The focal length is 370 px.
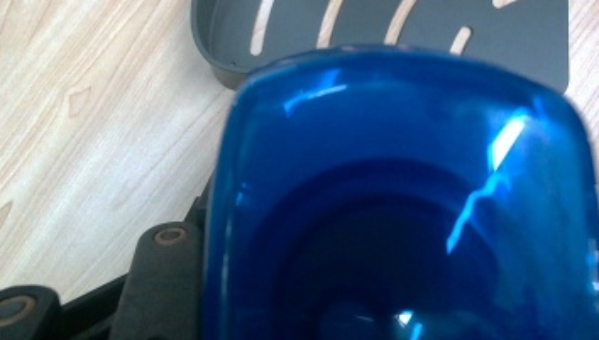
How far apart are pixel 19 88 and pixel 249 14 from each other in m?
0.150

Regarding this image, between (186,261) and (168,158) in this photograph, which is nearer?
(186,261)

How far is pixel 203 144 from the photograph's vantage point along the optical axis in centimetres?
22.2

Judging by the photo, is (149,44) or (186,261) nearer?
(186,261)

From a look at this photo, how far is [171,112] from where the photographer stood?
0.223m

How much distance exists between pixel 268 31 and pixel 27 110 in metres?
0.157

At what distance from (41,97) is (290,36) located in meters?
0.159

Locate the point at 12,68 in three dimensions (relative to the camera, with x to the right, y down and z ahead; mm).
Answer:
(-179, -63, 221)

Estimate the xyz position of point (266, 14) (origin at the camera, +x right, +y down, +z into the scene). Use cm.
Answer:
(-2.1, -9.7, 22.6)

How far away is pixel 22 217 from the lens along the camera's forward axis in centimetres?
21.8

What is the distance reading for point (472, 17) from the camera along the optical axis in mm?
228

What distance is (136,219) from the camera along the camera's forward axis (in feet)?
0.721

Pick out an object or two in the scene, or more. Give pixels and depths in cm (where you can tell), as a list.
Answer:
- slotted tray floor (388,12): 22.7 cm
- blue cap (403,215)

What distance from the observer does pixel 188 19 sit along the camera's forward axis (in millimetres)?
225

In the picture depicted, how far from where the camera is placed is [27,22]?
0.731 ft

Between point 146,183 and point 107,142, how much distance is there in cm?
3.5

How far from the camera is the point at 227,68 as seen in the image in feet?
0.613
